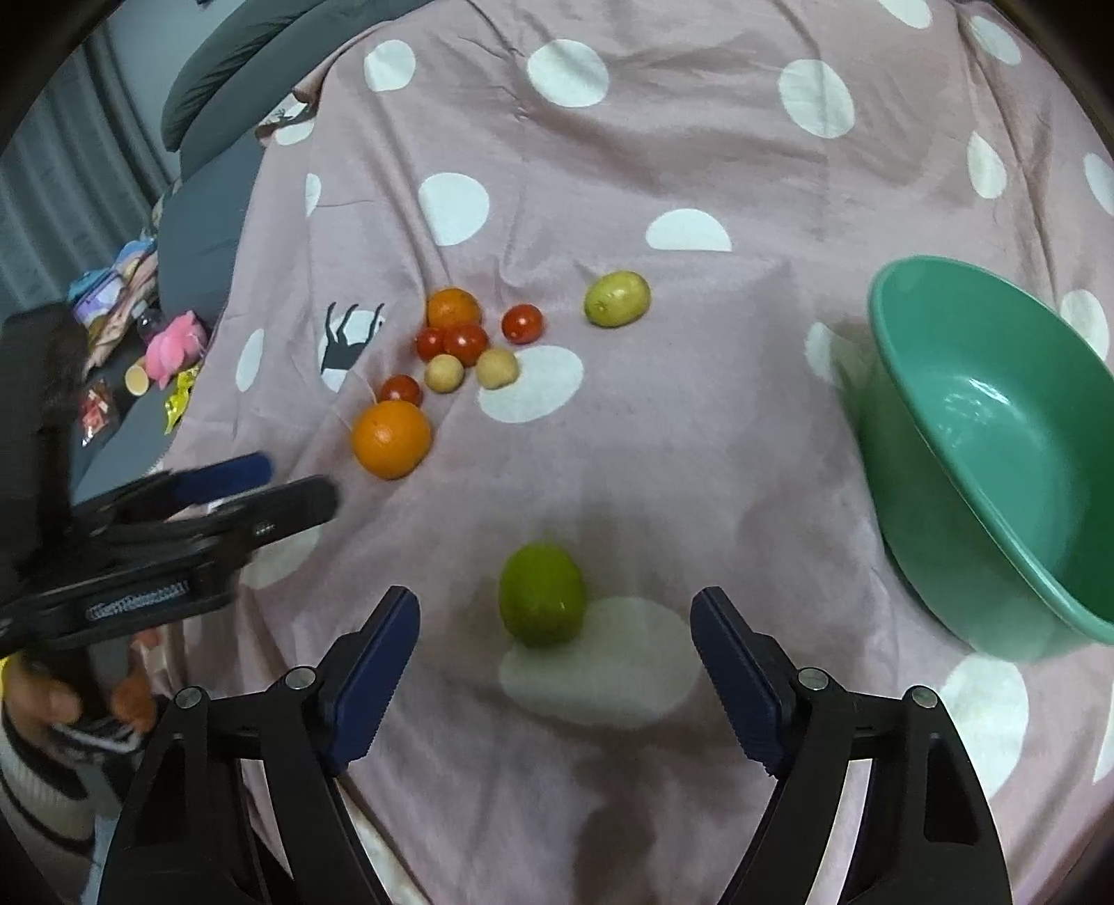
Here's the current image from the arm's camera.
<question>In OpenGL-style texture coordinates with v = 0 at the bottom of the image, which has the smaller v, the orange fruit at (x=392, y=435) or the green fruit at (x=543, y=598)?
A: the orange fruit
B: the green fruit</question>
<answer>B</answer>
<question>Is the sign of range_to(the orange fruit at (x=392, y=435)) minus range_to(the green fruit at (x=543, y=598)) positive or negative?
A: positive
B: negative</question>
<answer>A</answer>
